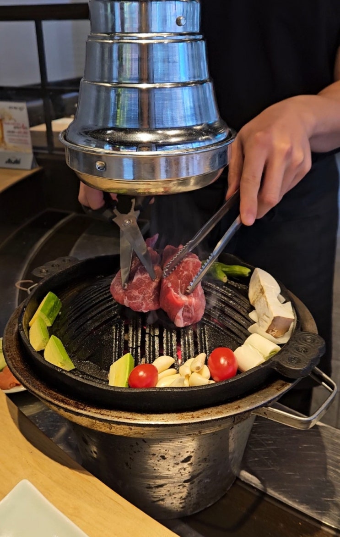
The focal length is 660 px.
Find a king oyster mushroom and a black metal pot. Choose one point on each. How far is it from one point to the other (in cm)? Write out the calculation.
King oyster mushroom: at (269, 304), depth ~ 69.5 cm
Black metal pot: at (151, 339), depth ~ 69.0 cm
Offset in the image plane ~ 12.9 cm
Depth offset = 69.5 - 69.0 = 0.5 cm
Distance = sqrt(offset in the image plane**2 + depth offset**2) = sqrt(12.9**2 + 0.5**2) = 12.9 cm
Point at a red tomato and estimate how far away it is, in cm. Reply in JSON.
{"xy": [222, 364], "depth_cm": 63.2}
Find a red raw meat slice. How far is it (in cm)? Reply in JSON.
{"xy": [178, 288], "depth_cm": 68.0}
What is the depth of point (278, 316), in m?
0.684
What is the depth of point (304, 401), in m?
1.002
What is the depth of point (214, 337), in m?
0.701
